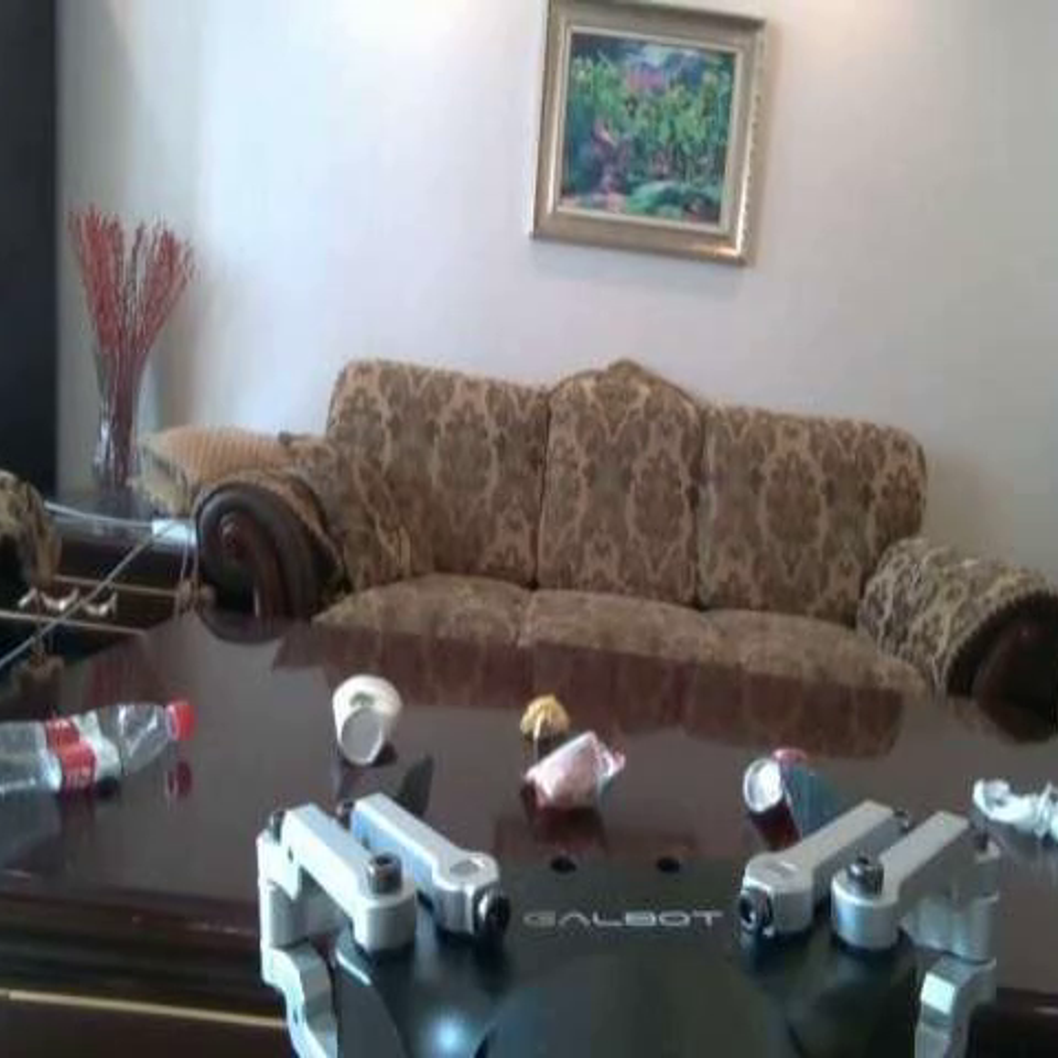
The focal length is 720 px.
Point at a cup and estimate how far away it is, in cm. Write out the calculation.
Position in the image: (366, 704)
Opposite edges: (333, 707), (390, 731)
Span in the image = sqrt((390 - 333)^2 + (731 - 707)^2) = 62 px
Actual span: about 7.2 cm
Depth = focal length * actual span / span in the image = 720 * 7.2 / 62 = 83.6 cm
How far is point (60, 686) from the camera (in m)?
1.00
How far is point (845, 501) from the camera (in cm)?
241.5
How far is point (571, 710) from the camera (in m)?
1.16
